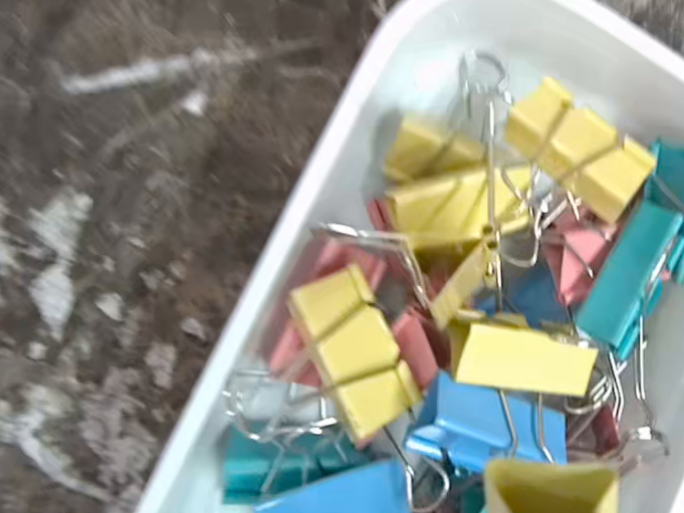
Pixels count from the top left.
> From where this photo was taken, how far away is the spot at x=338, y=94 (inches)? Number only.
10.7
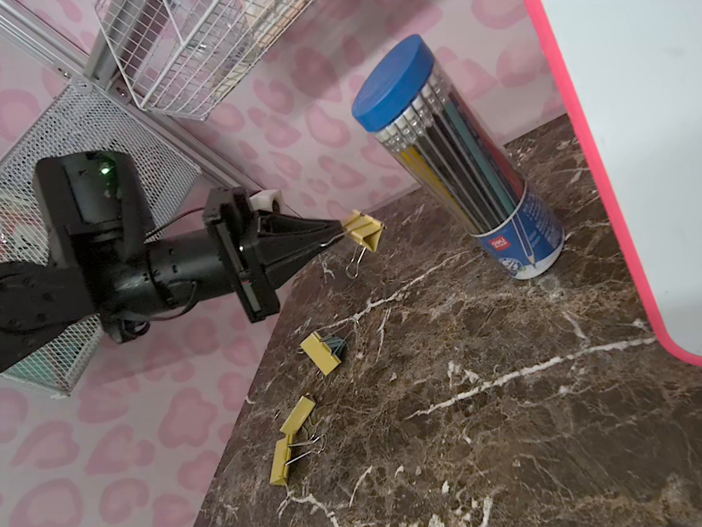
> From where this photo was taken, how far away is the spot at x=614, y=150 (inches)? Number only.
6.6
